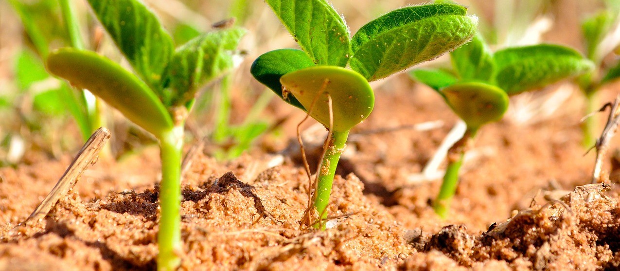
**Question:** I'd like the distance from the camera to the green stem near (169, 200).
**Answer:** 14.3 centimetres

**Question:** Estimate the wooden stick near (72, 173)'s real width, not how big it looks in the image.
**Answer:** 0.3 centimetres

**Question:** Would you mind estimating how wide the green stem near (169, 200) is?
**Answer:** 0.4 centimetres

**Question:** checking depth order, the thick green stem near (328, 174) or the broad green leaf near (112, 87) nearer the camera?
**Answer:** the broad green leaf

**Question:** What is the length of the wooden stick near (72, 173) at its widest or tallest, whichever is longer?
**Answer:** 3.2 centimetres

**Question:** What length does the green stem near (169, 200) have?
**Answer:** 3.0 centimetres

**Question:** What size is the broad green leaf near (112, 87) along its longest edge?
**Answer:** 2.8 centimetres

